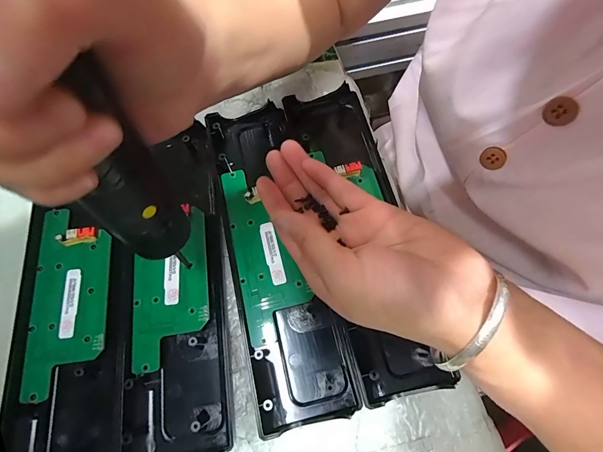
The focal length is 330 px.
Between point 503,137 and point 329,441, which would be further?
point 329,441

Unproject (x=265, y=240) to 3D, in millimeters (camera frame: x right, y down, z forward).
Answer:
(-28, 11, 258)

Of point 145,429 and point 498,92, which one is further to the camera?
point 145,429

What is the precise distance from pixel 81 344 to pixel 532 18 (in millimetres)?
317

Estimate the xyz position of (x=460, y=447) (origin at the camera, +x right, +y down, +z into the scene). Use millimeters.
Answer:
(105, 146, 221)

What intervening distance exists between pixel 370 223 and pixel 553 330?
0.336ft

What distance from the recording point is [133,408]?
223 millimetres

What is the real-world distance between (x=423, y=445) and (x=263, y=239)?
0.179 metres

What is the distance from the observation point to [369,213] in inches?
7.74

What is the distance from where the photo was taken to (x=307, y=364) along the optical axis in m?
0.236

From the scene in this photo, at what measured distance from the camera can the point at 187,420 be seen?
22.5 centimetres

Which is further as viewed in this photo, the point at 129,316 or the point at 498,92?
the point at 129,316

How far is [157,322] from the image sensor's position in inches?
9.38

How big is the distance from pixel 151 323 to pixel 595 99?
273 mm

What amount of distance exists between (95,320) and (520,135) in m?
0.284

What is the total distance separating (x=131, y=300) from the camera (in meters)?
0.244

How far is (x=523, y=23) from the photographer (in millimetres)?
137

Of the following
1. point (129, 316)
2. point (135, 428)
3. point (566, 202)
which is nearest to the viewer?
point (566, 202)

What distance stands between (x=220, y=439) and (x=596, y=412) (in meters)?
0.207

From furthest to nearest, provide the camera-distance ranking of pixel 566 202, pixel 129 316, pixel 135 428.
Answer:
1. pixel 129 316
2. pixel 135 428
3. pixel 566 202

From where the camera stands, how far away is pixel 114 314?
24.2 cm

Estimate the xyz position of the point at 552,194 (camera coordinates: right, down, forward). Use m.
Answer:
(0.113, -0.014, 0.150)

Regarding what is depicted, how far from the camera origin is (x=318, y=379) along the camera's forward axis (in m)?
0.233
